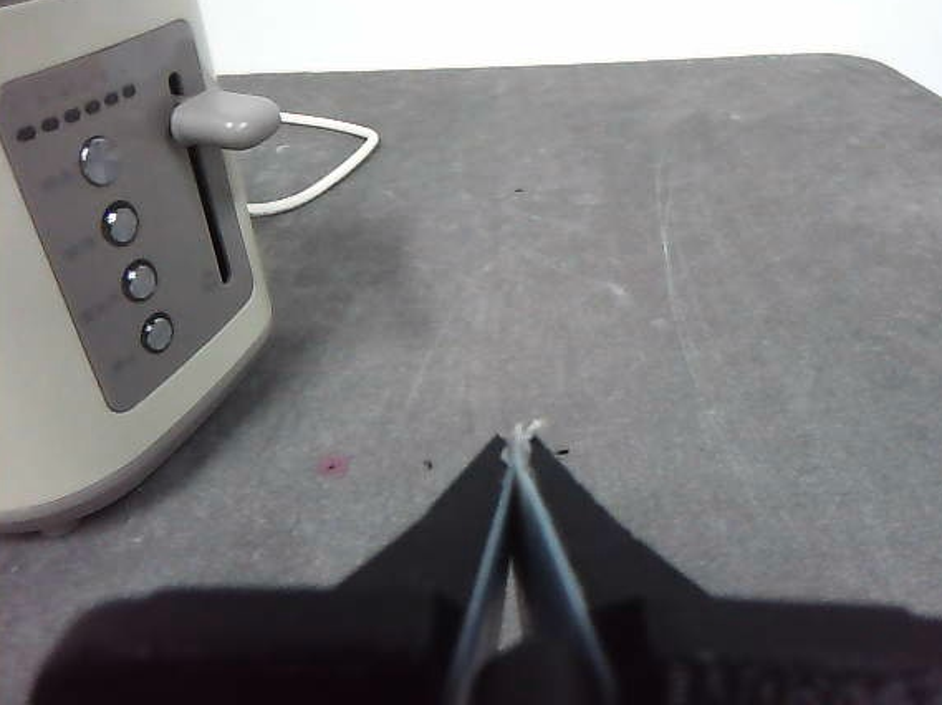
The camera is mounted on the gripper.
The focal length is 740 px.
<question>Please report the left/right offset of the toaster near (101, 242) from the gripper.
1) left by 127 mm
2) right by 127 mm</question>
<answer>1)</answer>
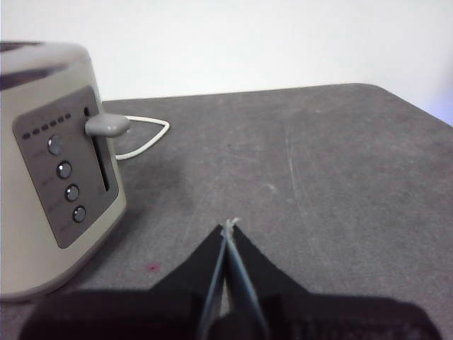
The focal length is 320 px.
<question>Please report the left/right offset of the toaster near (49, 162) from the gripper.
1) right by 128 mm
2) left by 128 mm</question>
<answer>2)</answer>
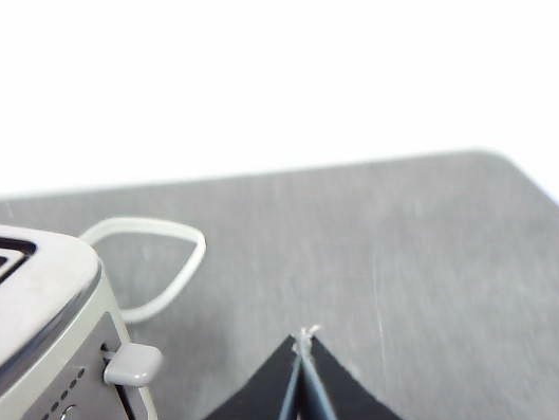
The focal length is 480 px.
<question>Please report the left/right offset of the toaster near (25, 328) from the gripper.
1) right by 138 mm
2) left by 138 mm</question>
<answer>2)</answer>
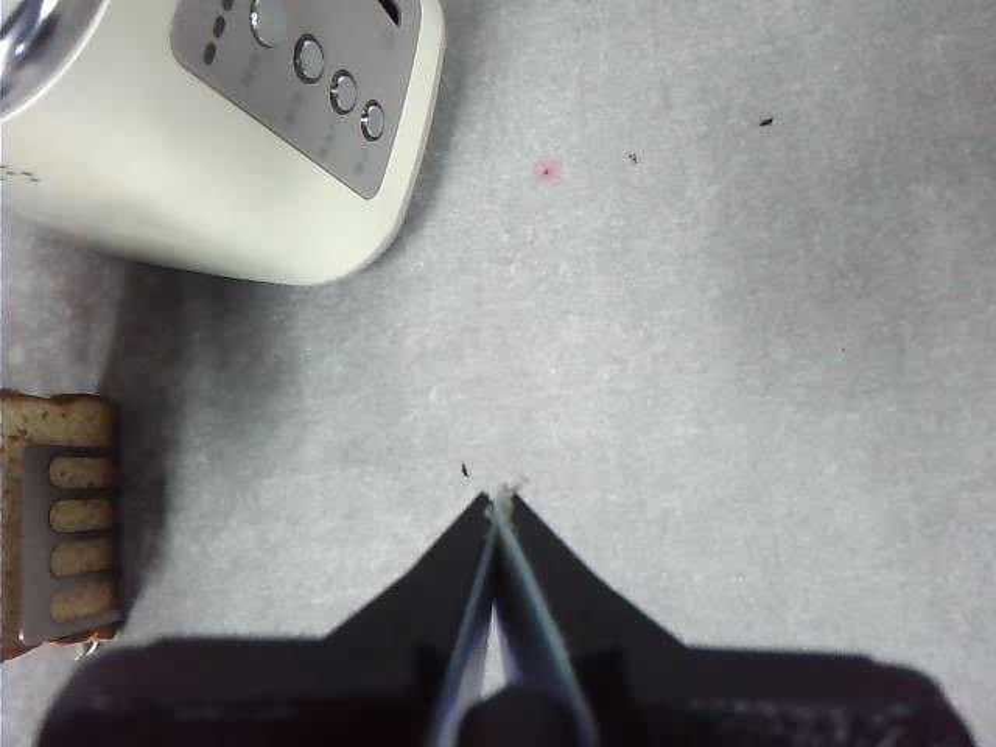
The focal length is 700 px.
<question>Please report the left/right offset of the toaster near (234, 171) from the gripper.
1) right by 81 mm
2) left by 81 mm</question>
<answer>2)</answer>
